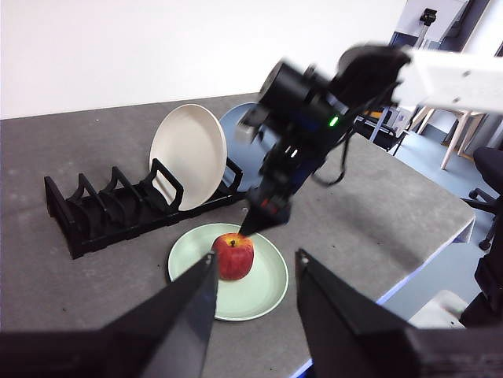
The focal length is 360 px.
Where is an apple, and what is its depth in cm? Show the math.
Pixel: (235, 254)
Edge pixels: (233, 233), (233, 280)
Apparent size = 280 - 233 = 47 px
Real size ≈ 7.5 cm
Distance from the camera = focal length × real size / apparent size = 360 × 7.5 / 47 = 57.4 cm
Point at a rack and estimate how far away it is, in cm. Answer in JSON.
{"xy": [95, 220], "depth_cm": 61.1}
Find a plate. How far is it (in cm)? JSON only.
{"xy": [262, 290], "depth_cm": 58.9}
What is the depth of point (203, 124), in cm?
67.0
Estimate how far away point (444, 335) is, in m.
0.056
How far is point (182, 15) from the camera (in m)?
0.914
